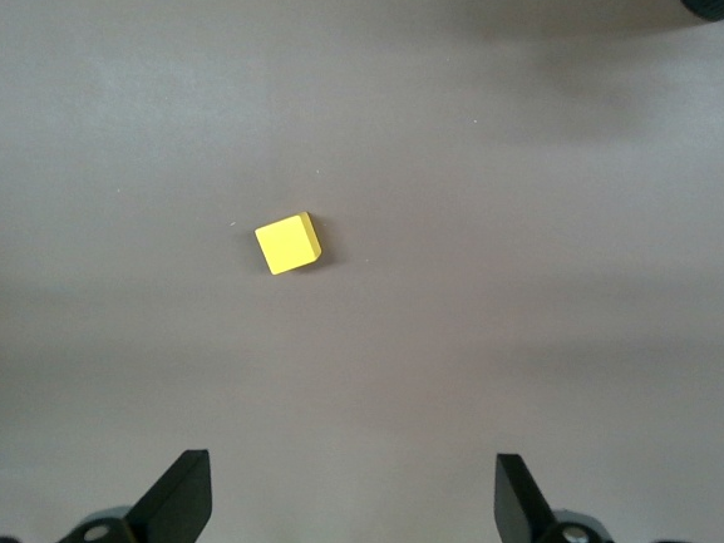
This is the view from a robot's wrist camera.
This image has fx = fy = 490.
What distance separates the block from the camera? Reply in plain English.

About 491 mm.

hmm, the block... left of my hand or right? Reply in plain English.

Left, judging by the image.

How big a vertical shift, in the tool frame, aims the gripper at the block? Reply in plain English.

That's 68 mm up, gripper frame.

